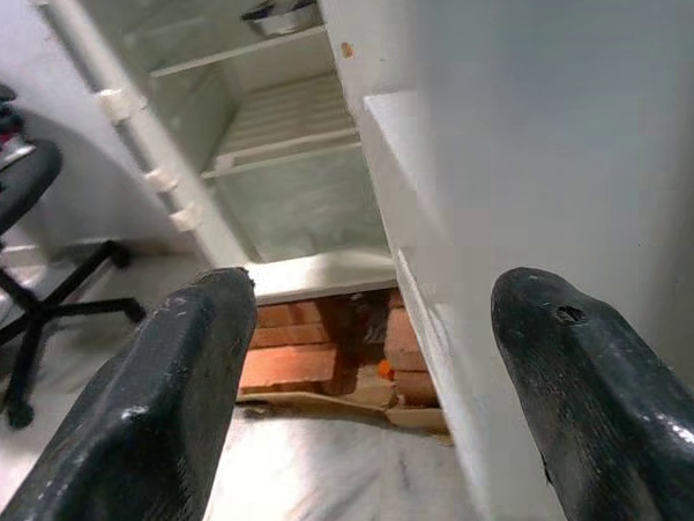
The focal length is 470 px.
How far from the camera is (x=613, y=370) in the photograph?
0.209 ft

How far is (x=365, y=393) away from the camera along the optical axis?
92.8 cm

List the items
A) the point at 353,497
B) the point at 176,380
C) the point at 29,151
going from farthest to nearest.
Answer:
the point at 29,151
the point at 353,497
the point at 176,380

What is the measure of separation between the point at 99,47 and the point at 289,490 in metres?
0.766

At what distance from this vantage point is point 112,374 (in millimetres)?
63

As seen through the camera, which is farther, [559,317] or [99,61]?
[99,61]

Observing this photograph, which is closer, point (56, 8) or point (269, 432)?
point (56, 8)

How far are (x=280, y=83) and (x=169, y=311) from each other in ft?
3.113

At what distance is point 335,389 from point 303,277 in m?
0.236

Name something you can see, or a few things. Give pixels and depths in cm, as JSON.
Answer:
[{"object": "metal bowl", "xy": [278, 20], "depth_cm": 64.3}]

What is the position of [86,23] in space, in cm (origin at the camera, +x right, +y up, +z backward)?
(-32.7, 29.7, -59.1)

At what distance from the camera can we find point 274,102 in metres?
0.901

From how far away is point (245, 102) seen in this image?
3.086ft

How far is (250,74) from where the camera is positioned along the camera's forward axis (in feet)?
3.060

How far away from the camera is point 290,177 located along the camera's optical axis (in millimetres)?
821

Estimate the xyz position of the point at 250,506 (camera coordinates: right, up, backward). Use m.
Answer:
(-0.176, -0.447, -0.852)

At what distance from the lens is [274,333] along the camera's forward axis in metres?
0.986

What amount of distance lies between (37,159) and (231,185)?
57.2cm
